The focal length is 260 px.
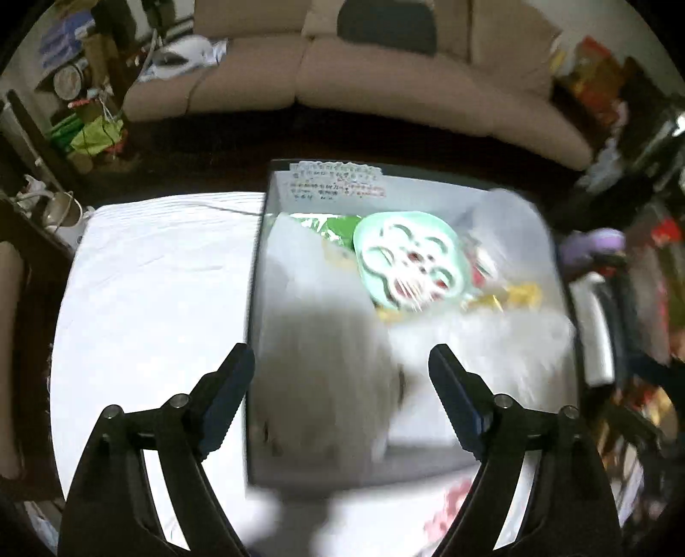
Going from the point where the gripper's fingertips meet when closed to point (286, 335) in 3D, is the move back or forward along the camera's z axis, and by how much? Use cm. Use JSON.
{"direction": "forward", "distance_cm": 6.2}

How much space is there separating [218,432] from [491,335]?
0.21m

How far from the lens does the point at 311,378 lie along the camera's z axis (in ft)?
0.60

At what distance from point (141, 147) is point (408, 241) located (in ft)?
3.23

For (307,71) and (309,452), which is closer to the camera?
(309,452)

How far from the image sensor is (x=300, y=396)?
17.5 cm

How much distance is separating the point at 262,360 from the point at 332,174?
7.17 inches

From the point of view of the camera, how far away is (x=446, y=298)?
257 millimetres

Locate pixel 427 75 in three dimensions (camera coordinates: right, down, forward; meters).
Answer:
(0.273, -0.624, 0.614)

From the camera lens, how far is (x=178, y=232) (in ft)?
1.00

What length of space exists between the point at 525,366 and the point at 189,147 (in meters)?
1.01

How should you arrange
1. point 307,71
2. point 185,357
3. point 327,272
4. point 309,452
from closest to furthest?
1. point 309,452
2. point 327,272
3. point 185,357
4. point 307,71

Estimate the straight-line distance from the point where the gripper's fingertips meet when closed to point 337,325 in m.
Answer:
0.07

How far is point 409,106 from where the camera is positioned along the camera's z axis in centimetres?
60.1

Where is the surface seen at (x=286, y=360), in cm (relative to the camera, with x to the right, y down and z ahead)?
(-4.0, 6.3, 18.5)

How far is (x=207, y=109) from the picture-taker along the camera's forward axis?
0.57 meters

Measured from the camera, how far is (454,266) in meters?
0.28

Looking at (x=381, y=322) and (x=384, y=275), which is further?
(x=384, y=275)

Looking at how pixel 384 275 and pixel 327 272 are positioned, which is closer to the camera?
pixel 327 272

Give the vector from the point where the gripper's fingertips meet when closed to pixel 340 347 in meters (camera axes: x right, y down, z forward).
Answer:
(0.000, 0.019, 0.064)

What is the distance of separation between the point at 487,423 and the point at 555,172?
1179 mm

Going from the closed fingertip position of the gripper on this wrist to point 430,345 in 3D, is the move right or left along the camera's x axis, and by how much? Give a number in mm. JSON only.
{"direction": "right", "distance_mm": 78}

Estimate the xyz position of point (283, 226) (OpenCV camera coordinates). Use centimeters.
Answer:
(-5.0, -4.4, 22.6)

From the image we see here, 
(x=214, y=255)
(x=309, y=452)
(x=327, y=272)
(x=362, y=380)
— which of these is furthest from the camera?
(x=214, y=255)

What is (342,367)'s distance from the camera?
0.19 metres

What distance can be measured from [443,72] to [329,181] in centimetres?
80.3

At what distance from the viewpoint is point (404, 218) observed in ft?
0.99
